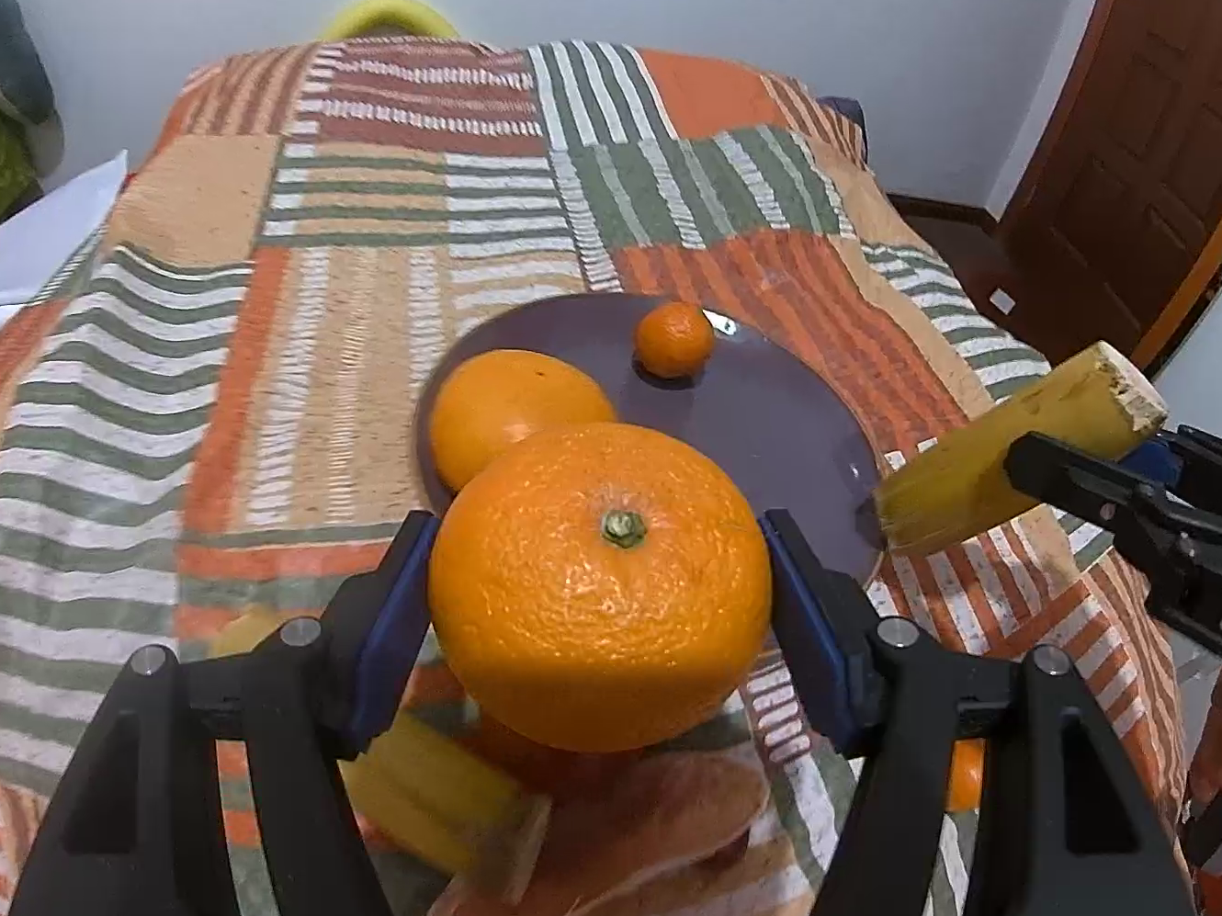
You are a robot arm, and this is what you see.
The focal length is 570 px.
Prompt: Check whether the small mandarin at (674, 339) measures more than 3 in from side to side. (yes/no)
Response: no

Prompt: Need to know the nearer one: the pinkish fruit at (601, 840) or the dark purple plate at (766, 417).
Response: the pinkish fruit

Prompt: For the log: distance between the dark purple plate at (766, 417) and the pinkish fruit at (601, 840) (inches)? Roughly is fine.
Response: ~7 in

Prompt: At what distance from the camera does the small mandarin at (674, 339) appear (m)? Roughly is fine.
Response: ~0.25 m

